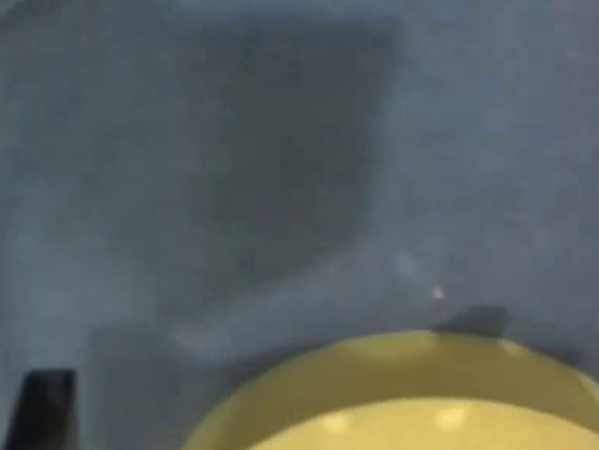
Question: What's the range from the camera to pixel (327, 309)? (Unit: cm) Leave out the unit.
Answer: 22.9

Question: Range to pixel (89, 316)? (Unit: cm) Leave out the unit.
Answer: 22.9

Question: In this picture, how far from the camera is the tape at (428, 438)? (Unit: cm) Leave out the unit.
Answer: 21.6

